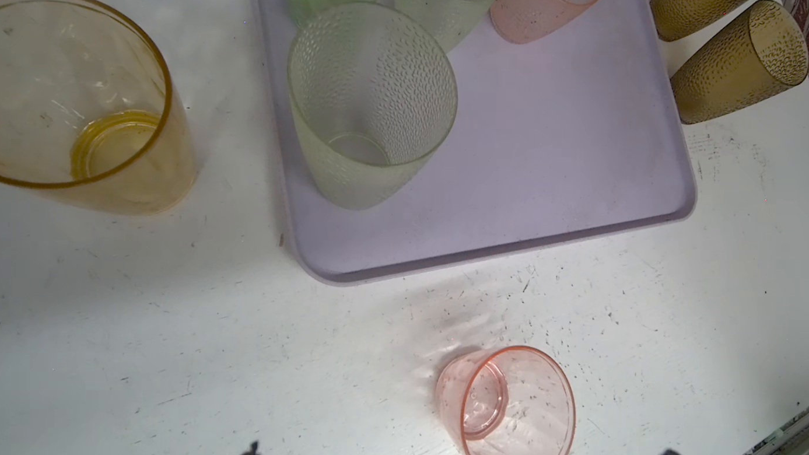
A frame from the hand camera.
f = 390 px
For the amber-yellow tumbler located at (48, 102) and the amber tumbler located at (752, 61), which is farther from the camera?
The amber tumbler is deeper.
What's the actual width across the amber tumbler located at (752, 61)?
Just about 6.7 cm.
How far is the amber-yellow tumbler located at (48, 102) away from the small frosted tumbler located at (503, 394)?
My estimate is 31.7 cm.
I'd like the distance from the camera to the tray located at (561, 158).
The camera is 35.7 cm from the tray located at (561, 158).
What's the distance to the small frosted tumbler located at (503, 394) from the camera position?
I'd estimate 29.5 cm.
